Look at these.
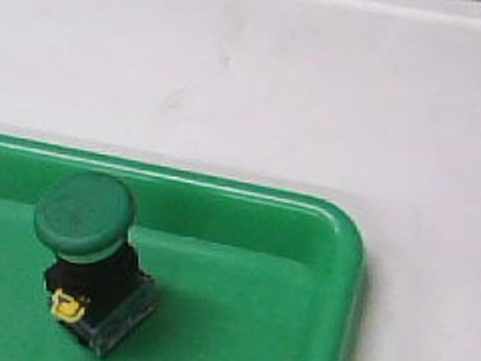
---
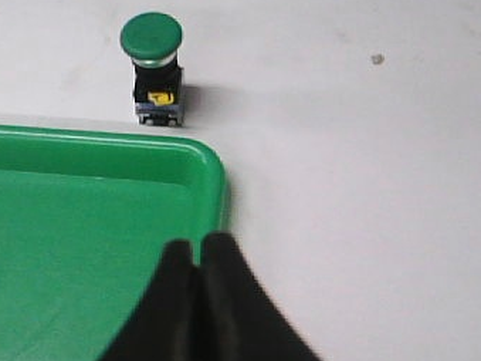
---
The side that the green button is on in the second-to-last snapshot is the left.
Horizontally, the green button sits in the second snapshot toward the left.
